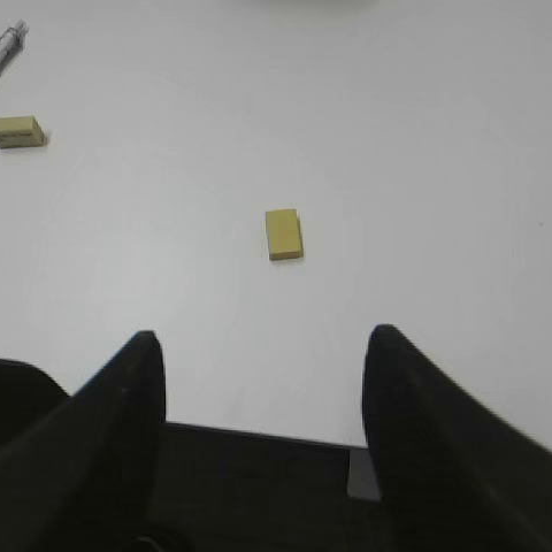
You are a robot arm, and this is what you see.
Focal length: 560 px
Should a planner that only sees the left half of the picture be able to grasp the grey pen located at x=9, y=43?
yes
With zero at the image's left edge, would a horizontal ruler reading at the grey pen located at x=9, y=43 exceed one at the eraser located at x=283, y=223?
no
